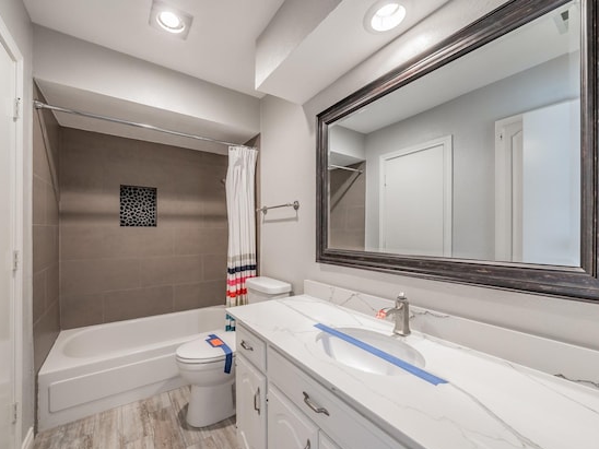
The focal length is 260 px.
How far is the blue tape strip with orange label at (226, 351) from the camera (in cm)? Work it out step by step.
Edge pixels: (208, 335), (230, 373)
True span ≈ 30.0 cm
Apparent span = √((230 − 208)² + (373 − 335)²) = 44 px
Distance = focal length × true span / apparent span = 260 × 30.0 / 44 = 177.3 cm
